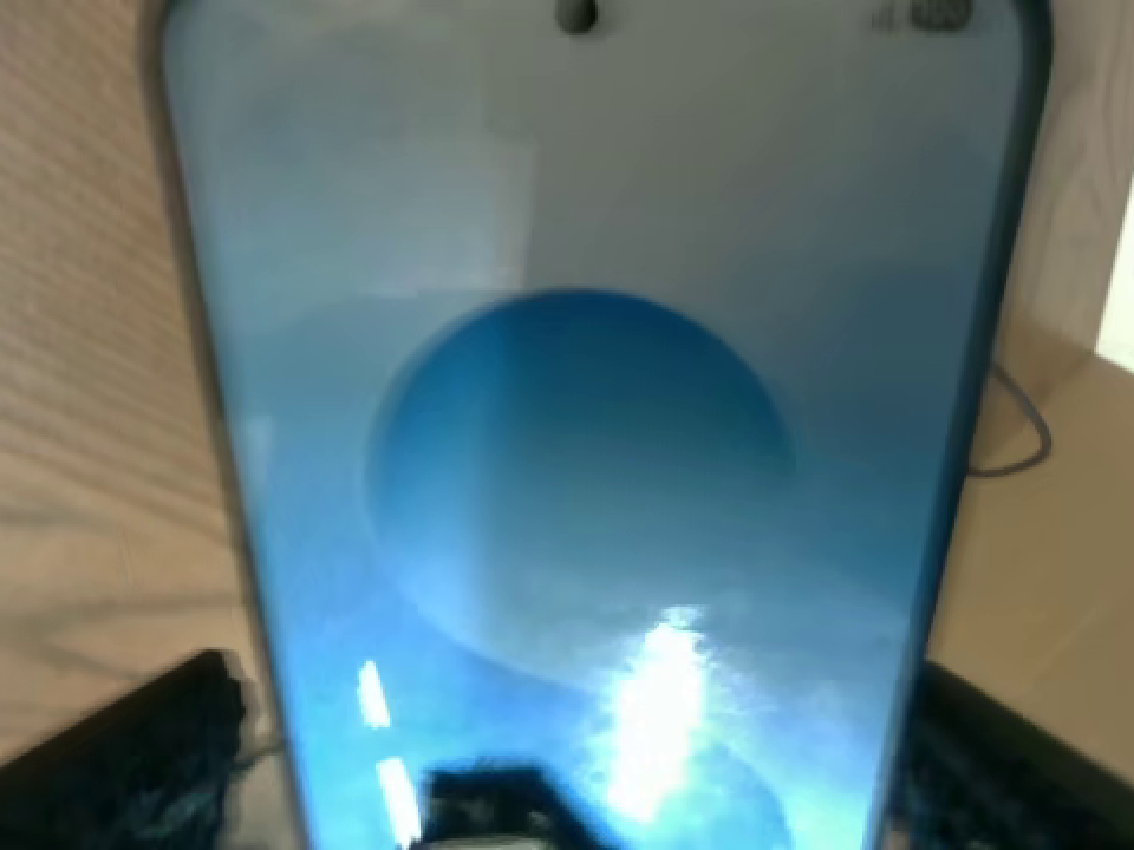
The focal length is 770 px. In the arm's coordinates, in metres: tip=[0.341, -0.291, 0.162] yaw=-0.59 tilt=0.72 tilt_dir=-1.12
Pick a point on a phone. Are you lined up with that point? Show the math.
Phone: pixel (603, 232)
Going straight down, the gripper lands at: (567, 697)
Gap right in the image ≈ 0.015 m
Gap up in the image ≈ 0.053 m
Image right, in the arm's axes = (cos(yaw), sin(yaw)) = (cos(-0.59), sin(-0.59)) = (0.831, -0.556)
Image up, in the arm's axes = (-sin(yaw), cos(yaw)) = (0.556, 0.831)
Move = gap right × image right + gap up × image up = 0.015 × (0.831, -0.556) + 0.053 × (0.556, 0.831) = (0.042, 0.036) m
Goal = tip + move = (0.341, -0.291) + (0.042, 0.036) = (0.383, -0.255) m
Length of the move = √(0.042² + 0.036²) = 0.055 m
Lined up (within 0.02 m)? 0.055 ≥ 0.02, so no
